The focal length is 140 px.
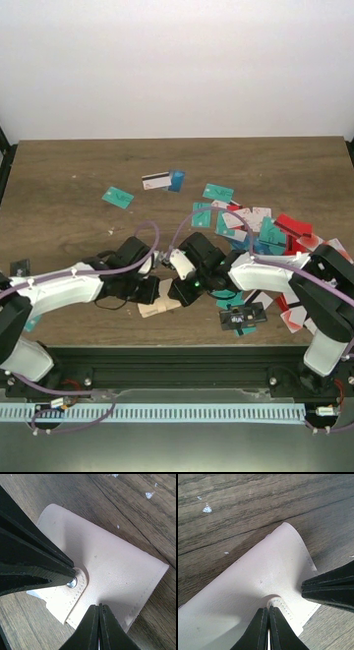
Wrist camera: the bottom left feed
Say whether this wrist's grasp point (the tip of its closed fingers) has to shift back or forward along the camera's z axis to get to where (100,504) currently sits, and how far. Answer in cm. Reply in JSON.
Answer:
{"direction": "forward", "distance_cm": 2.1}

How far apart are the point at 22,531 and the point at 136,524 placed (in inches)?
2.96

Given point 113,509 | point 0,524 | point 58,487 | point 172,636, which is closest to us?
point 0,524

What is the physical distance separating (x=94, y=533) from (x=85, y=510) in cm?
3.3

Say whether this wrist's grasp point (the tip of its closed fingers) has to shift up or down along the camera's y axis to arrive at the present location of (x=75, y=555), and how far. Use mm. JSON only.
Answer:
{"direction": "up", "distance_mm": 39}

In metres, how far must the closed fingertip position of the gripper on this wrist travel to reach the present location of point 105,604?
0.008

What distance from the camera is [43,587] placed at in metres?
0.094

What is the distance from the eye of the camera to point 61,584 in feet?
0.331

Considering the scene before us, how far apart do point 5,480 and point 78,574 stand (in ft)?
0.519

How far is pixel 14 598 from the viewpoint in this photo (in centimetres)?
16.0

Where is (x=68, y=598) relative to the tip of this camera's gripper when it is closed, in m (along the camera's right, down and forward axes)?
(-0.022, -0.008, 0.012)

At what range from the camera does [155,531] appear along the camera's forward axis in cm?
9.6

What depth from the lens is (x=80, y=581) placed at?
0.101m

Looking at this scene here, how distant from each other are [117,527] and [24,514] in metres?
0.066

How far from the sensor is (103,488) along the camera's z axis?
0.116 meters

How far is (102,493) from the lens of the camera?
116 millimetres

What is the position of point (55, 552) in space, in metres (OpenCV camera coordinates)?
(-0.018, -0.005, 0.083)

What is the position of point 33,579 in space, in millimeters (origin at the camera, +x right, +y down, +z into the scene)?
(-33, 10, 88)

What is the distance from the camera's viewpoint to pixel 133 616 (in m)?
0.087

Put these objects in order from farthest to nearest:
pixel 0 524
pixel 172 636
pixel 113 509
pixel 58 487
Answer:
1. pixel 58 487
2. pixel 113 509
3. pixel 172 636
4. pixel 0 524

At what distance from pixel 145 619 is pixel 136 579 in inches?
1.32

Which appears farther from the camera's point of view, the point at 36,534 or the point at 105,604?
the point at 105,604

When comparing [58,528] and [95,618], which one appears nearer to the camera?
[95,618]

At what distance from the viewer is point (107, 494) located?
11.4 centimetres

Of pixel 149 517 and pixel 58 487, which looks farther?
pixel 58 487

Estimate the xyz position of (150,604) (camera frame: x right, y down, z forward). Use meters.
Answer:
(0.043, 0.029, 0.096)

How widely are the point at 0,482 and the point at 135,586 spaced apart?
200 mm
